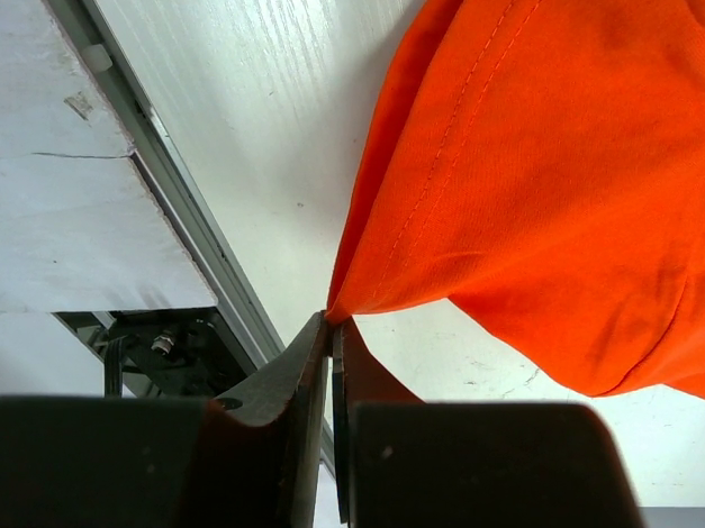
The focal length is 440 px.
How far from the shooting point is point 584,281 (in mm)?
193

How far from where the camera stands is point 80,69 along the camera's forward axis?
0.489 feet

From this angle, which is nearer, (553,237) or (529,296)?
(553,237)

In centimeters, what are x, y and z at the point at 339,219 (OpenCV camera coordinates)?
(-0.6, -1.9, 19.3)

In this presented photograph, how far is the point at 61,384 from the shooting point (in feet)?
1.088

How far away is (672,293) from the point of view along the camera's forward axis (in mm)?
181

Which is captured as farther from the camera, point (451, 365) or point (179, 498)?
point (451, 365)

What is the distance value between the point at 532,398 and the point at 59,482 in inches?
11.56

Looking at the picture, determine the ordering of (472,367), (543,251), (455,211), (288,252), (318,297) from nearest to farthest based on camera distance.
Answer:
(455,211)
(543,251)
(288,252)
(318,297)
(472,367)

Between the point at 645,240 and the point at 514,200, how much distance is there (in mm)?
64

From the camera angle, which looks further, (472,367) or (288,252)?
(472,367)

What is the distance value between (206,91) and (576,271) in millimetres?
167

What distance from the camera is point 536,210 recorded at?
0.545ft

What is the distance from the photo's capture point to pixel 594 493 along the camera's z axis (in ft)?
0.099

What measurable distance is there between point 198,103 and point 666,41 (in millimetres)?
154

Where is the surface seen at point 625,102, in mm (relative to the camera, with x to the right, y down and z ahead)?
(91, -54, 147)

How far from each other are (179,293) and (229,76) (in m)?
0.121

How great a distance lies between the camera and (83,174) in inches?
7.18

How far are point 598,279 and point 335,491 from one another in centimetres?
17.2

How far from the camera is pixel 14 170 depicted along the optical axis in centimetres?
18.5

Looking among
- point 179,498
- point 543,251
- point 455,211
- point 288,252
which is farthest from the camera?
point 288,252

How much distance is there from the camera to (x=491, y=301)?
20.4 cm

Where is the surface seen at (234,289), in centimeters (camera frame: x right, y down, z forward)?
(-6.2, 1.3, 23.0)
